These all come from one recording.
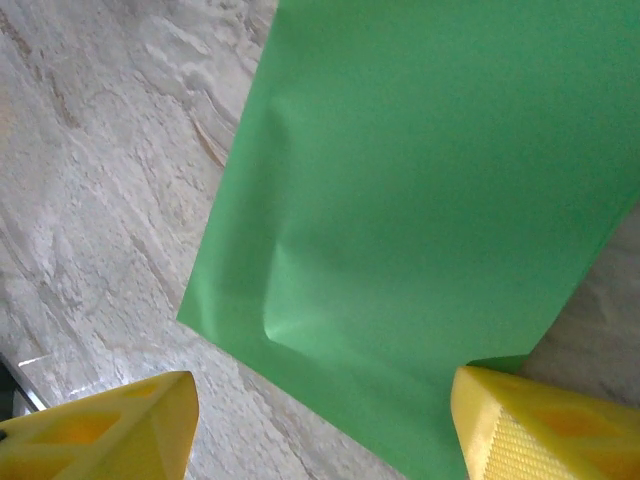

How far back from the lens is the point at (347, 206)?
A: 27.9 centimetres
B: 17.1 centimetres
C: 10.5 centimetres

C: 10.5 centimetres

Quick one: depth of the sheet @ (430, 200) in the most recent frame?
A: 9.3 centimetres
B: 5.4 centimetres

A: 9.3 centimetres

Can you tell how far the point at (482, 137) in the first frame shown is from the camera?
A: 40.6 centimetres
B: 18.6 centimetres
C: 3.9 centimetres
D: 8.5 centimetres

D: 8.5 centimetres

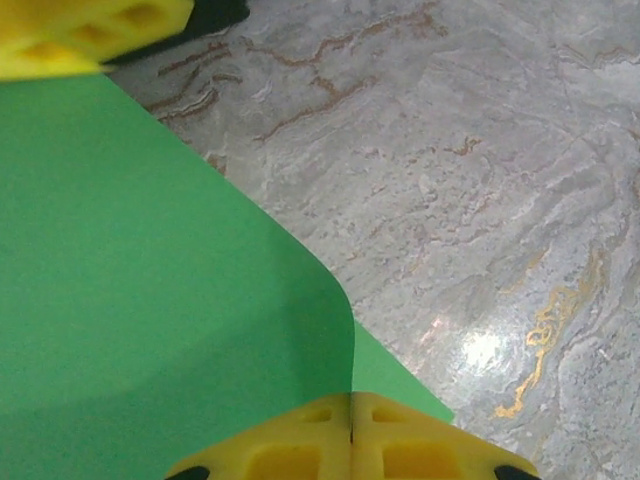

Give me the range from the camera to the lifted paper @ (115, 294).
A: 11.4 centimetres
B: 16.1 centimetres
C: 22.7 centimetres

A: 11.4 centimetres

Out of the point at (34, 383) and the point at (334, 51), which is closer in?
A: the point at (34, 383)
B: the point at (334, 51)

A: the point at (34, 383)

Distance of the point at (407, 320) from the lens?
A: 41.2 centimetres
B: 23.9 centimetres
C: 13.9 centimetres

C: 13.9 centimetres

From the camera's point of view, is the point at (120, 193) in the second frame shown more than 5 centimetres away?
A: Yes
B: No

A: Yes

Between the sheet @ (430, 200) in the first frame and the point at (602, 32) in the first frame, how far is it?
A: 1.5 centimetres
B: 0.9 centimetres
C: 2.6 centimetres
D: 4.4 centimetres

D: 4.4 centimetres

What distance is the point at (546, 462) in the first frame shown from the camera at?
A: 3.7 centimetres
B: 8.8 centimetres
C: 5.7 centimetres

C: 5.7 centimetres

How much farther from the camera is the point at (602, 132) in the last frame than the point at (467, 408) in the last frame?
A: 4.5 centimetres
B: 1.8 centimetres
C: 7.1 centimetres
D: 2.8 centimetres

A: 4.5 centimetres

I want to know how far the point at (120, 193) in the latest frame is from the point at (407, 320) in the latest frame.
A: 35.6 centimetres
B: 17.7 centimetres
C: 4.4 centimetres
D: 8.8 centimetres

D: 8.8 centimetres

